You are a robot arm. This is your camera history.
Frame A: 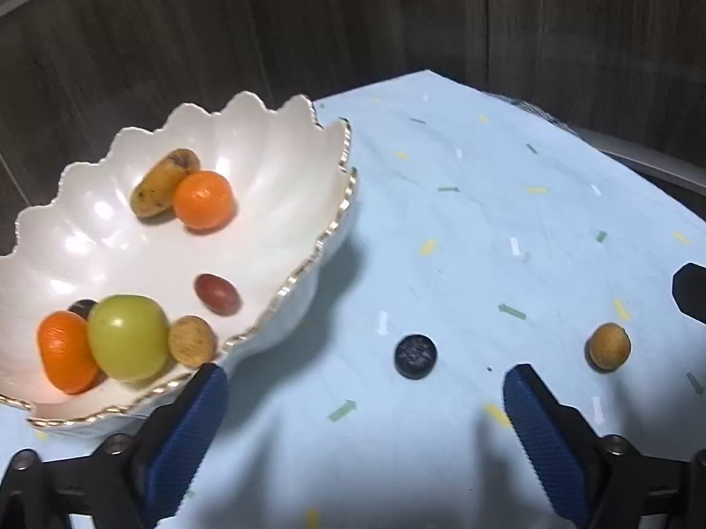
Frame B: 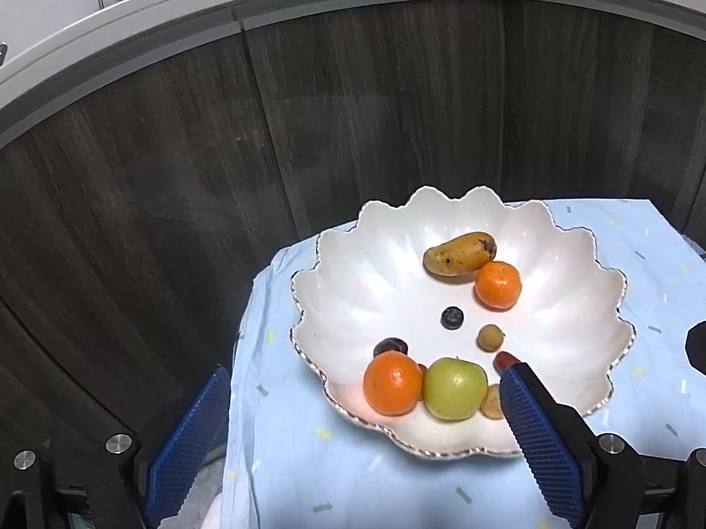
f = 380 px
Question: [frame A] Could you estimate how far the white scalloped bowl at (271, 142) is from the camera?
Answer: Approximately 0.276 m.

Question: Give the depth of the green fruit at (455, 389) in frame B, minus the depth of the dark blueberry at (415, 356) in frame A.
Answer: 0.073 m.

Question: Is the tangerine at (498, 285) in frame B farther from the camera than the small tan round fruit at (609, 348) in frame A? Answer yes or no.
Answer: Yes.

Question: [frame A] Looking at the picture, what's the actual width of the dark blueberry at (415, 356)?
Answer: Approximately 0.021 m.

